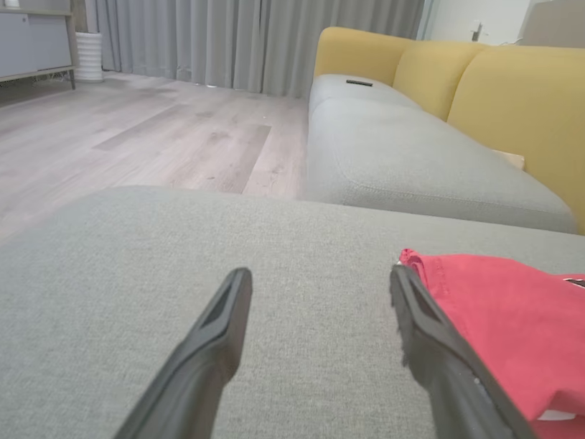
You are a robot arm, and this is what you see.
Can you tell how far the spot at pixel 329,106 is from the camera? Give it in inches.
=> I'd say 56.4 inches.
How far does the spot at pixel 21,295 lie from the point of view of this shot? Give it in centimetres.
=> I'd estimate 28.0 centimetres.
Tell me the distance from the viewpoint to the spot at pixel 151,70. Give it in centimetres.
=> The camera is 374.7 centimetres from the spot at pixel 151,70.
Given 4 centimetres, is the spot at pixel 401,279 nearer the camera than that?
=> No.
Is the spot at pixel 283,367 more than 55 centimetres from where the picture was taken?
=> No.
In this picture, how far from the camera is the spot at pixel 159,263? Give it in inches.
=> It's roughly 12.7 inches from the lens.
